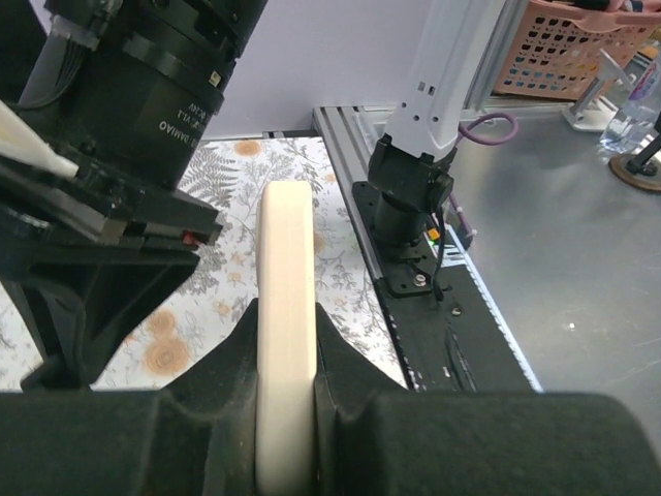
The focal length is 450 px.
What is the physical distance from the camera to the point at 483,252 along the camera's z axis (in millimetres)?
585

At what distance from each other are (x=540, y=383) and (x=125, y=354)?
42.3 cm

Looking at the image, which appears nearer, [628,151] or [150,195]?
[150,195]

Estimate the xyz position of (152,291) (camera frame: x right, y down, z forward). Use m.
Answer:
(-0.079, 0.019, 0.190)

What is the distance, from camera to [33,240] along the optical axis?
0.340ft

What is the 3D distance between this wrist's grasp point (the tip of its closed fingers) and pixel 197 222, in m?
0.05

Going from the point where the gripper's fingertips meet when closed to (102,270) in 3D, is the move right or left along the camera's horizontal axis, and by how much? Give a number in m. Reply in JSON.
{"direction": "left", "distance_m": 0.070}

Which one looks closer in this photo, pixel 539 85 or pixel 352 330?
pixel 352 330

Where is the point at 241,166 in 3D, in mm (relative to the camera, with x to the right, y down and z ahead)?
(-135, -121, 657)

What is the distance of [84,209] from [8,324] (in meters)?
0.44

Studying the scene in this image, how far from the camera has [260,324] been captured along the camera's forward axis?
9.0 cm

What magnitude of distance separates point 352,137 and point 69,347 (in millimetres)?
627

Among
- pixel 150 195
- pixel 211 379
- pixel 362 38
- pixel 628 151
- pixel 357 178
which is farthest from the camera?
pixel 628 151

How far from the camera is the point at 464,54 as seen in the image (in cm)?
38.7

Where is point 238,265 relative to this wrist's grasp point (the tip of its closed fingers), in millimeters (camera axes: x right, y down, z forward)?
(-99, 0, 381)

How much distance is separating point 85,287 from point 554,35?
874mm

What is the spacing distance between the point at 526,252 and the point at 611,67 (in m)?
0.39

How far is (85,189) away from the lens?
10.5 cm

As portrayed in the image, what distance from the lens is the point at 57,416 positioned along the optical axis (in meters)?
0.03

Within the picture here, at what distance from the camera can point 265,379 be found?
0.08 metres

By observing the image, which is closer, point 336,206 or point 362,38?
point 336,206

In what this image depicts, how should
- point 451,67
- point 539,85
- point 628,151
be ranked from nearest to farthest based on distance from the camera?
point 451,67, point 628,151, point 539,85

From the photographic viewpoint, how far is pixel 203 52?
0.14 meters

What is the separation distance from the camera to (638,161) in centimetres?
72.3

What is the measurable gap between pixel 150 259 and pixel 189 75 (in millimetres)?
64

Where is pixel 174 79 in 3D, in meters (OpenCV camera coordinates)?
(-0.049, -0.052, 0.134)

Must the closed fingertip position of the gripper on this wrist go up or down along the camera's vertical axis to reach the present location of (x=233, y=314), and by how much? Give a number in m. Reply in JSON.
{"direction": "down", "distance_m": 0.053}
